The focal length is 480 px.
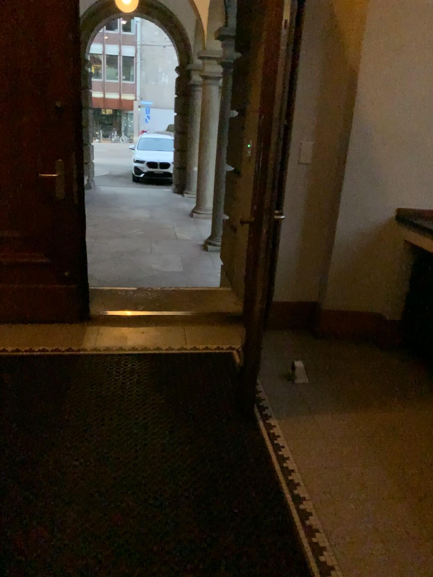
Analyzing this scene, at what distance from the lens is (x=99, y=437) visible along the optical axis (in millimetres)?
2225

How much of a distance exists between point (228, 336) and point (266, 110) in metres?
1.58

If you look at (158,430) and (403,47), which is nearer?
(158,430)

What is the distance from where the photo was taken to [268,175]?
233 cm

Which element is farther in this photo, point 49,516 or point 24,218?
point 24,218

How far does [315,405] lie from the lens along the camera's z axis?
8.44 ft

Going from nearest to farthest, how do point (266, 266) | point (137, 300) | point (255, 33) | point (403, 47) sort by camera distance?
point (266, 266), point (403, 47), point (255, 33), point (137, 300)

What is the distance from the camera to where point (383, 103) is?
9.65 ft

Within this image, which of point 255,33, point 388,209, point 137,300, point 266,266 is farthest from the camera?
point 137,300

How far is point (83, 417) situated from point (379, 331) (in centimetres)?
206

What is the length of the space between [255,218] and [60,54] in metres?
1.64

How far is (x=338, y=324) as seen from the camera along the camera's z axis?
11.1 feet

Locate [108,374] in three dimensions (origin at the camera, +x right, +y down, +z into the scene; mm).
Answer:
(-627, 538, 2785)

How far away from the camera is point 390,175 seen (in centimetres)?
307

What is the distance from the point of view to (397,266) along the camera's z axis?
10.5 feet

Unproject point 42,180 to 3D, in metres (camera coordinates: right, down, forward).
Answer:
(-1.11, -0.65, 3.06)

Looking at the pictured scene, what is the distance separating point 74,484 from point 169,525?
438 mm

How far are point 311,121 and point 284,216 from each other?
0.64 metres

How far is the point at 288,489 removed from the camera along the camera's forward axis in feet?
6.43

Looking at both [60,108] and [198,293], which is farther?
[198,293]

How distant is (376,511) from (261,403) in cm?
79

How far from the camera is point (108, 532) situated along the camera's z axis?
173 centimetres

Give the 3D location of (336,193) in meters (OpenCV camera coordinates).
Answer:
(0.82, -0.60, 3.26)
